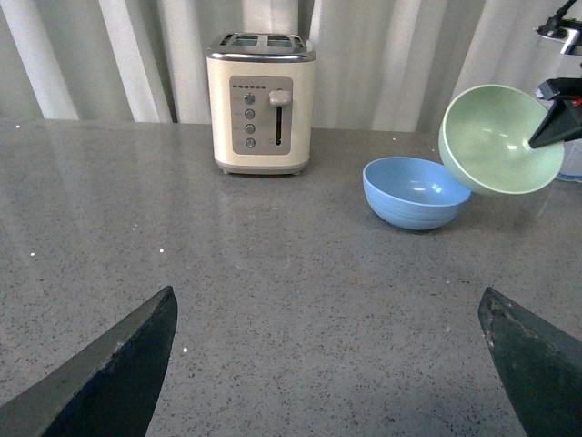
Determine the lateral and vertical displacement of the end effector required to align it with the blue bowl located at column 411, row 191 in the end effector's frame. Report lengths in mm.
163 mm to the right, then 148 mm down
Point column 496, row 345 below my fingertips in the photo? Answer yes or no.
Yes
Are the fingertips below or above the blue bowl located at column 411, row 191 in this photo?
Below
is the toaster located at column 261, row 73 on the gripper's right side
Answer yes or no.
No
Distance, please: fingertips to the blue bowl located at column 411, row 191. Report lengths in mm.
448 mm
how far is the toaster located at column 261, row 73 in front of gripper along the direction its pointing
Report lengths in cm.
43.8 cm
